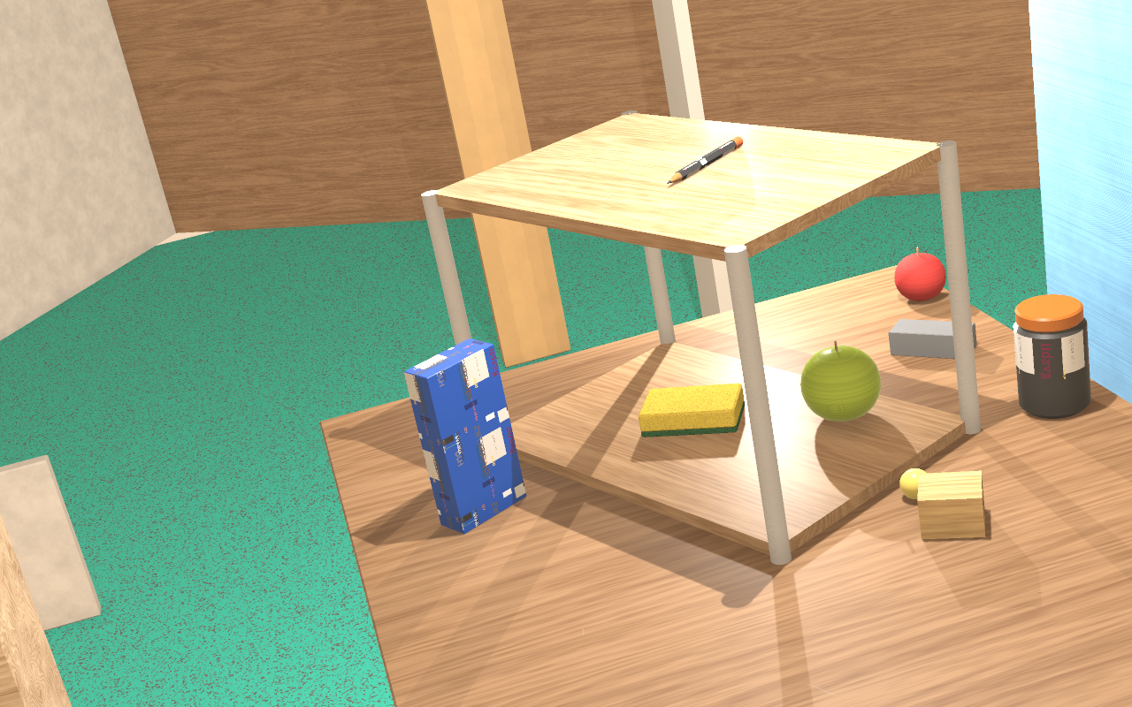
camera range to the pencil located at (707,160): 1.49 m
depth order the sponge located at (692,410) vs the surface at (74,490) - farther: the surface at (74,490)
the surface at (832,464) depth (from camera): 1.50 m
measured depth of the surface at (707,458): 1.56 m
range to the surface at (276,77): 5.56 m
